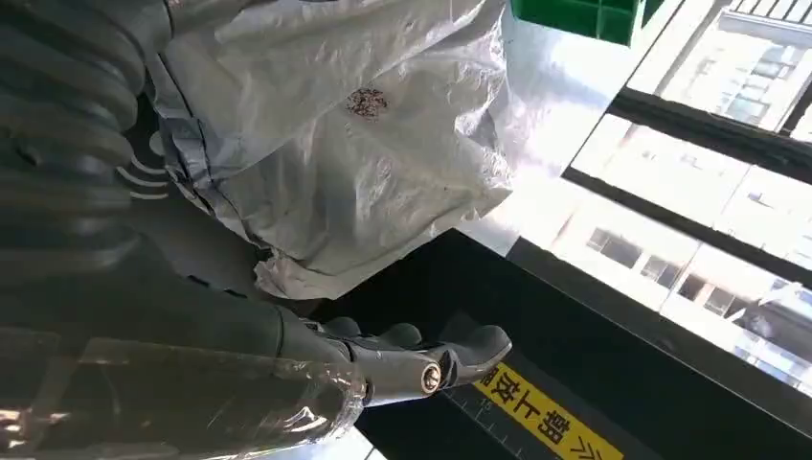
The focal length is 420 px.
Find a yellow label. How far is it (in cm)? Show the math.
Position in the image: (545, 419)
Edge pixels: (536, 437), (560, 405)
Apparent size = sqrt((560 - 536)**2 + (437 - 405)**2) = 40 px
Real size ~ 1.9 cm
Depth = focal length * real size / apparent size = 420 * 1.9 / 40 = 19.9 cm
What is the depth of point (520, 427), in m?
0.203
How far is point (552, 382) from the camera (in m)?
0.207
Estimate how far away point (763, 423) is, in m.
0.175
